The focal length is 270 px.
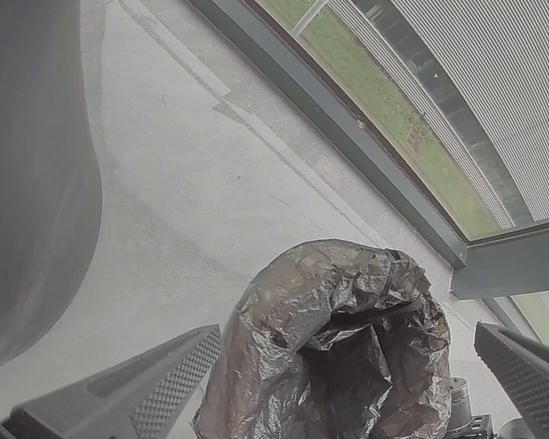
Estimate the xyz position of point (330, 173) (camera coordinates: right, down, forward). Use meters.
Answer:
(0.114, -0.094, 0.544)

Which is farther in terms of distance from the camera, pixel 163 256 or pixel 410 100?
pixel 410 100

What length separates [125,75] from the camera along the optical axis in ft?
1.278

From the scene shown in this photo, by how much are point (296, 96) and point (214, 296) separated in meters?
0.401

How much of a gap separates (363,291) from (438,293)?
57.8 centimetres

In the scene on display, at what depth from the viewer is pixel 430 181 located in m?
0.621

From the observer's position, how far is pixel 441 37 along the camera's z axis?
36.3 centimetres

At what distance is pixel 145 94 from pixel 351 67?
0.405m

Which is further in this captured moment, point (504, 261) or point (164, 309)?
point (504, 261)

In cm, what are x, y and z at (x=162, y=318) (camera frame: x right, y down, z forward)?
(-15.3, 13.2, 35.7)

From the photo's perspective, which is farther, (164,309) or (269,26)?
(269,26)

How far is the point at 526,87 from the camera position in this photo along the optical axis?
12.80 inches

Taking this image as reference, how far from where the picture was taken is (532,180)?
444mm

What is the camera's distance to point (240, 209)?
0.440 metres

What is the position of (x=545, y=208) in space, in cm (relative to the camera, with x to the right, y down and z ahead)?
(67.4, -1.4, 46.4)

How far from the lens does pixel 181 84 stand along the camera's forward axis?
0.432 meters

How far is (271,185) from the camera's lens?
475 millimetres

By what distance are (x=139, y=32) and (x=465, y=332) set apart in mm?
1093

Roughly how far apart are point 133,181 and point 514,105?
0.684 metres

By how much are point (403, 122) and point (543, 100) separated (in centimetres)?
31.1

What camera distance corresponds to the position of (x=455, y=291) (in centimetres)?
64.9
